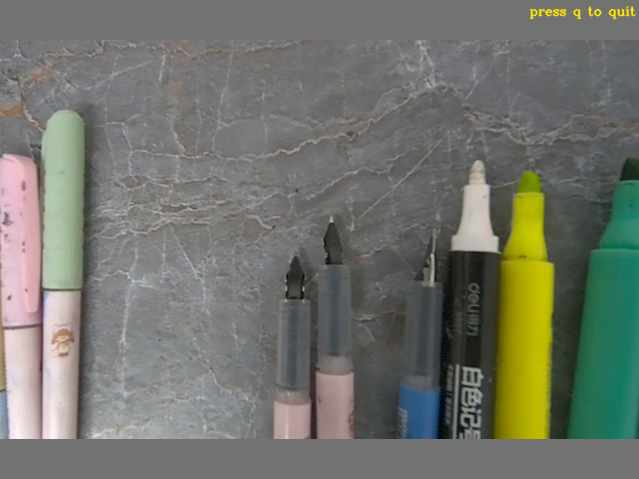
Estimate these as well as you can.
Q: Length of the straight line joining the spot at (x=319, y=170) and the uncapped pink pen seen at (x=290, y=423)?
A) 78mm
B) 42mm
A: A
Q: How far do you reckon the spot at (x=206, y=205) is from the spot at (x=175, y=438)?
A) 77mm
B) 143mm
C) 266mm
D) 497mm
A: A
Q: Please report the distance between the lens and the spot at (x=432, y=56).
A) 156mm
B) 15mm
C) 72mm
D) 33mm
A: A
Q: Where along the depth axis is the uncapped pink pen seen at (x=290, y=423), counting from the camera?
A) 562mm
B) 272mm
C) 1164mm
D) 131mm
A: D
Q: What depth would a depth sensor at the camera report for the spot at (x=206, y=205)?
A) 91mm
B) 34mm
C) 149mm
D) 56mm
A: C
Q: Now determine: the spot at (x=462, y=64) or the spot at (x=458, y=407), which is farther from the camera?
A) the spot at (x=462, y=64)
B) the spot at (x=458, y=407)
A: A
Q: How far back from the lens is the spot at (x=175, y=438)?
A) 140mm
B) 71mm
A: A
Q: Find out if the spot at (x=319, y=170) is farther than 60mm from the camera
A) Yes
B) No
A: A
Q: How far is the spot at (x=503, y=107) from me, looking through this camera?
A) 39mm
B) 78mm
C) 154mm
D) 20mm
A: C
